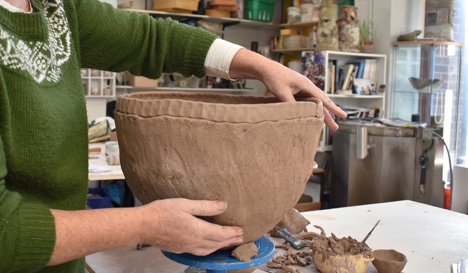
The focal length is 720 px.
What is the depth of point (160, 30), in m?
1.565
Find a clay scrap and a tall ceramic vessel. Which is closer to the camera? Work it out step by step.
Clay scrap: pixel (292, 223), depth ≈ 175.3 cm
Tall ceramic vessel: pixel (220, 152), depth ≈ 135.5 cm
Comparison: 135.5 < 175.3
Closer: tall ceramic vessel
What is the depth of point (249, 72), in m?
1.557
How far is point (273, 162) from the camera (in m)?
1.377
